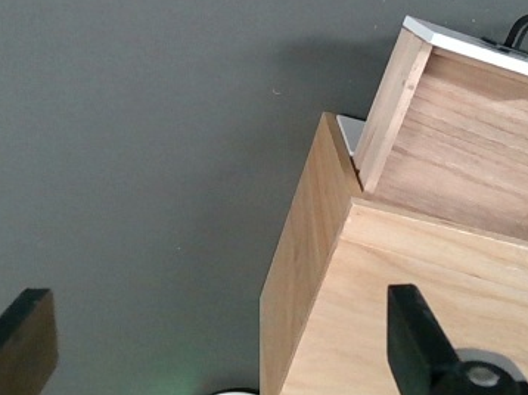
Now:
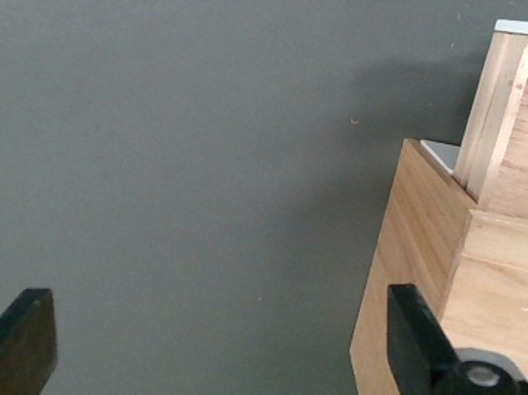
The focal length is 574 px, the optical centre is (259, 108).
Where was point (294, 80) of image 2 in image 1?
[220, 48]
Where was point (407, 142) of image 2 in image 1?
[324, 115]
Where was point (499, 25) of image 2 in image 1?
[406, 22]
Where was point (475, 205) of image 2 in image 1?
[360, 192]
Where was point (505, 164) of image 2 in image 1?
[399, 152]
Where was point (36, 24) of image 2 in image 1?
out of view
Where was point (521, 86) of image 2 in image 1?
[412, 86]
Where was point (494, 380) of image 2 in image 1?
on the gripper
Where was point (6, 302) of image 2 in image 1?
out of view
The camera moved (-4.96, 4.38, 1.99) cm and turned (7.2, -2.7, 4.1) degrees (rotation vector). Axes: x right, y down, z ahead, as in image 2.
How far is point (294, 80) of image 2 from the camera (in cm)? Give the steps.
Same point in image 1: (220, 48)
Lens distortion: small
Without the rotation = (220, 48) rotated by (-7.2, 2.7, -4.1) degrees = (246, 122)
Shift in x = 246 - 294 = -48 px
Pixels from centre = 246 - 259 = -13 px
Depth = (focal length * move right - pixels from centre * move ahead) / shift = (574 * (-4.96) - (-13) * 1.99) / (-48) = (-2847.04 - (-25.87)) / (-48) = -2821.17 / (-48) = 58.8 cm
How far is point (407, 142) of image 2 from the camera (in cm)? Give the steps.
Same point in image 1: (324, 115)
Lens distortion: small
Without the rotation = (324, 115) rotated by (-7.2, 2.7, -4.1) degrees = (355, 182)
Shift in x = 355 - 407 = -52 px
Pixels from centre = 355 - 259 = 96 px
Depth = (focal length * move right - pixels from centre * move ahead) / shift = (574 * (-4.96) - 96 * 1.99) / (-52) = (-2847.04 - 191.04) / (-52) = -3038.08 / (-52) = 58.4 cm
